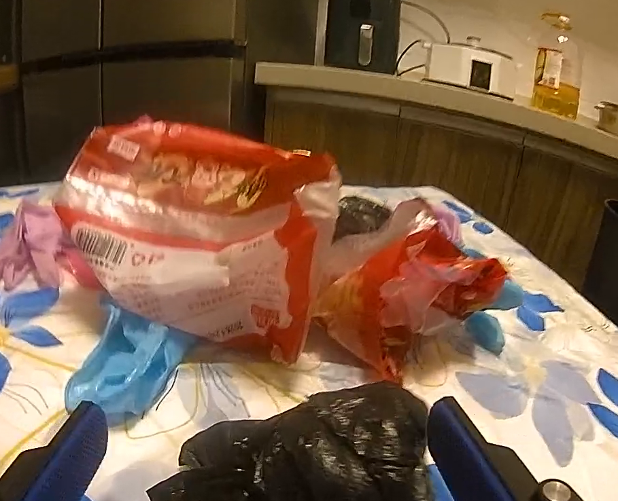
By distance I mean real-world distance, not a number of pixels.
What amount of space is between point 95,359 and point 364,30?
3.816 feet

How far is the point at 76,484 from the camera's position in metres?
0.076

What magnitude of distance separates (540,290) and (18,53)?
139.2 cm

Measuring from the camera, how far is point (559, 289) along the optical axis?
36.5 centimetres

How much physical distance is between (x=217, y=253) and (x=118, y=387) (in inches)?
2.96

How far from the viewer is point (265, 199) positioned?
204 millimetres

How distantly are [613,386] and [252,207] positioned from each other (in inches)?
10.10

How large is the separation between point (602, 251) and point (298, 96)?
743 millimetres

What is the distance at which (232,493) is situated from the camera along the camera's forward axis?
0.348 ft

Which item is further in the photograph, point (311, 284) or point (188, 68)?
point (188, 68)

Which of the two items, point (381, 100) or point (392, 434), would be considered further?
point (381, 100)

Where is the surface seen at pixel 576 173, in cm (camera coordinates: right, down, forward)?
(62.9, -19.5, 83.2)

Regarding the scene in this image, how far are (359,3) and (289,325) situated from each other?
1.198 m

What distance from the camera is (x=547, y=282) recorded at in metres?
0.370

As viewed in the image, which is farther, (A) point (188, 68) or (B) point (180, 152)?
(A) point (188, 68)

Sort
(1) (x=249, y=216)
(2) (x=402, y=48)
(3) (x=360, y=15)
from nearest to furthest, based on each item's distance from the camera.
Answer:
(1) (x=249, y=216) < (3) (x=360, y=15) < (2) (x=402, y=48)

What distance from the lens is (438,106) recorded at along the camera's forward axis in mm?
859

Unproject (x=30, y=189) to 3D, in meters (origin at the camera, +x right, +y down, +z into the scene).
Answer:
(-0.340, -0.085, 0.435)

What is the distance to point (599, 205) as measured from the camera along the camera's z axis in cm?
83.9

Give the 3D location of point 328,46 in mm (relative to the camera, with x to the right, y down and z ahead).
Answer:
(70, -624, 1178)

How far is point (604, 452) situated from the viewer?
0.169m

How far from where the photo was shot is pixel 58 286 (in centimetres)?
23.4

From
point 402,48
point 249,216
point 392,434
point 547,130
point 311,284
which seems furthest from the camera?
point 402,48
